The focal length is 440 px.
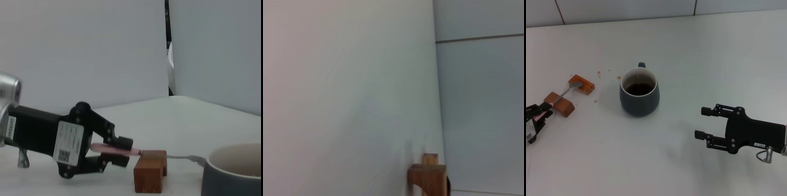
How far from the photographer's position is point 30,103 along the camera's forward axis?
34.56 inches

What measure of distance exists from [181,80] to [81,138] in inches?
20.52

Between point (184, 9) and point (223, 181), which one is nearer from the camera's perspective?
point (223, 181)

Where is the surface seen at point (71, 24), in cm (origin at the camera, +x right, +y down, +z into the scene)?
(-11.9, -14.8, 88.0)

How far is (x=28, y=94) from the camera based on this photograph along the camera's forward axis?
87.3cm

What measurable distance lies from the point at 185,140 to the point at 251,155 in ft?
1.038

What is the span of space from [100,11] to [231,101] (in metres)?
0.322

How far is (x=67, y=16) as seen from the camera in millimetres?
873

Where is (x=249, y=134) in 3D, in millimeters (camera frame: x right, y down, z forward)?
(188, 57, 691)

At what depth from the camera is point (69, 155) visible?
1.652ft

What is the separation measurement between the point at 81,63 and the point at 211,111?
28.4 cm

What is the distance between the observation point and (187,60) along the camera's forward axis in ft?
3.113

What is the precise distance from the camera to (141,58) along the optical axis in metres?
0.959

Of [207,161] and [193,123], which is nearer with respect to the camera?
[207,161]

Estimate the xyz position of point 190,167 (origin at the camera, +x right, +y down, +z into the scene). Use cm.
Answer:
(7.8, 8.9, 56.7)

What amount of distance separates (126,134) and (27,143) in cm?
24.4

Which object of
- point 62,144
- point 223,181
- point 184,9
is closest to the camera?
point 223,181

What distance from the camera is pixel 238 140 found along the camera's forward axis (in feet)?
2.183

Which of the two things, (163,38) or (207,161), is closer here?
(207,161)

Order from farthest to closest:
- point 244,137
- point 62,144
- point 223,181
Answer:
point 244,137
point 62,144
point 223,181

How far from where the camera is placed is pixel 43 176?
1.864 ft

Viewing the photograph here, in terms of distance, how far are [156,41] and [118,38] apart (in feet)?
0.306

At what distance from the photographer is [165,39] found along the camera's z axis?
38.36 inches
